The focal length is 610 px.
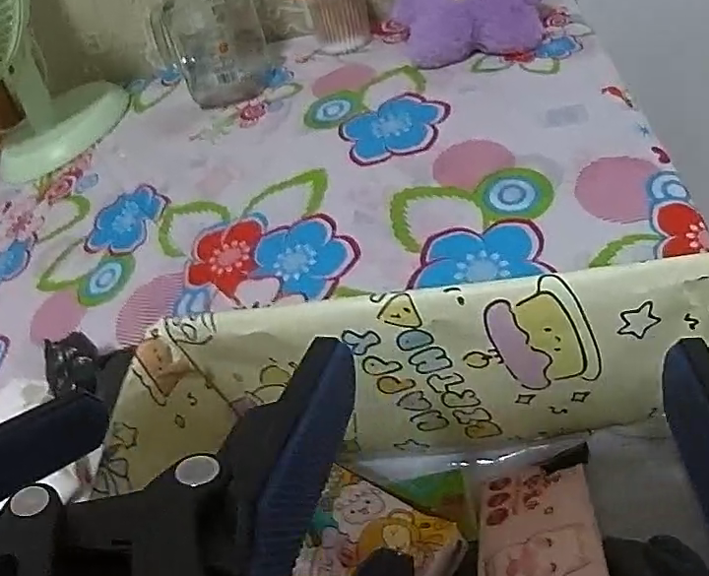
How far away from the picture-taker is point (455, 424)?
0.212 meters

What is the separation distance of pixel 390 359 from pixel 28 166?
1.760 ft

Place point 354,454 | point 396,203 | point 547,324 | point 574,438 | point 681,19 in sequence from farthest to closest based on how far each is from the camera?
point 681,19 → point 396,203 → point 354,454 → point 574,438 → point 547,324

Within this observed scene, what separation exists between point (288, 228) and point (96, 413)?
0.783 feet

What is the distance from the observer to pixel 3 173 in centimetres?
59.1

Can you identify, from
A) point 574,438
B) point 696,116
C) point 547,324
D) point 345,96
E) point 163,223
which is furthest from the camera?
point 696,116

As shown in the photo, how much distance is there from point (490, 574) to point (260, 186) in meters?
0.323

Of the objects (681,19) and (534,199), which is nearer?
(534,199)

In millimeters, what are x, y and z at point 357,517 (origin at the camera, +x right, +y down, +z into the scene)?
(-2, 71, 180)

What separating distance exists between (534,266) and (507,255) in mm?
17

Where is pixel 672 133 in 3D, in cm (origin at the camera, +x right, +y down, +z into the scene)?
(40.2, -19.4, 68.0)

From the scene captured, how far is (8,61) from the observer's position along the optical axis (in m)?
0.473

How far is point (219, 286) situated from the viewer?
0.367m

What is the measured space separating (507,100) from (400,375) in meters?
0.299

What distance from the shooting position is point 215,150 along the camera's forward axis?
0.491m

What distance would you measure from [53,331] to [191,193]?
149 mm

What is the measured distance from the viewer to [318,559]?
0.179 meters

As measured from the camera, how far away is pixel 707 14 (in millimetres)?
559

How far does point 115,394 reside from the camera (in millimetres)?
273

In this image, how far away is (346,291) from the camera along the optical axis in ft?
1.094

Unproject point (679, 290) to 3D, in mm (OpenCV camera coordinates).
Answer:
(96, 3, 162)

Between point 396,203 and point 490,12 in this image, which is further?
point 490,12
